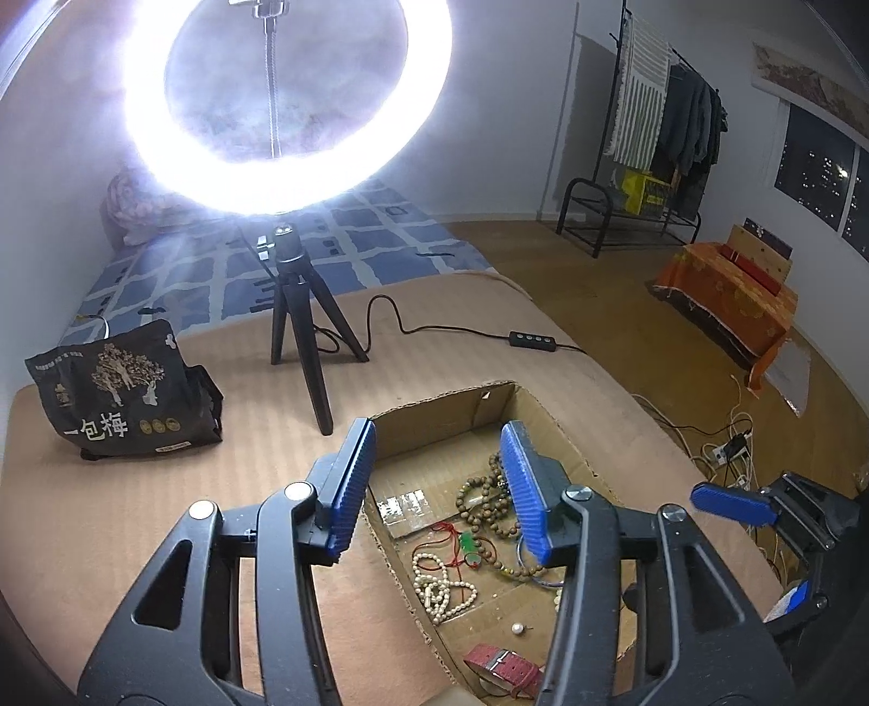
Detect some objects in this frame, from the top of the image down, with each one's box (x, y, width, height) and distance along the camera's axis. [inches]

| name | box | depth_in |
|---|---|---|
| yellow bag | [621, 169, 49, 48] | 64.4 |
| black inline remote | [508, 331, 49, 21] | 18.1 |
| cardboard box | [366, 383, 271, 313] | 12.3 |
| white bead necklace | [412, 553, 65, 73] | 8.2 |

